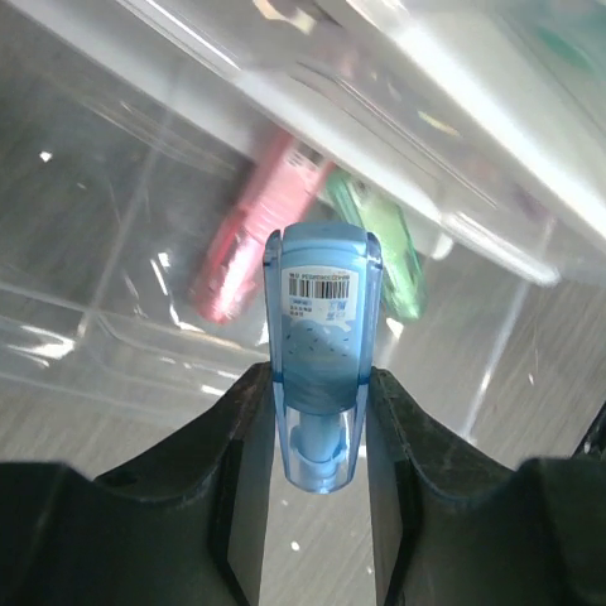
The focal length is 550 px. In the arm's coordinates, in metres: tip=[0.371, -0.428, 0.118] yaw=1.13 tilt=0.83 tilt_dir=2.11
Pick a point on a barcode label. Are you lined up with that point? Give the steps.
Barcode label: pixel (320, 292)
Where the gripper would land if lowered straight down: (313, 371)
Error right in the image ≈ -0.008 m
Error up in the image ≈ 0.026 m
Image right, in the arm's axes = (cos(yaw), sin(yaw)) = (cos(1.13), sin(1.13)) = (0.427, 0.904)
Image up, in the arm's axes = (-sin(yaw), cos(yaw)) = (-0.904, 0.427)
Move = error right * image right + error up * image up = -0.008 * (0.427, 0.904) + 0.026 * (-0.904, 0.427) = (-0.027, 0.004) m
Target = tip + move = (0.371, -0.428) + (-0.027, 0.004) = (0.344, -0.424) m
Distance to move = sqrt((-0.027)^2 + 0.004^2) = 0.027 m
Lined up (within 0.02 m)? 0.027 >= 0.02, so no
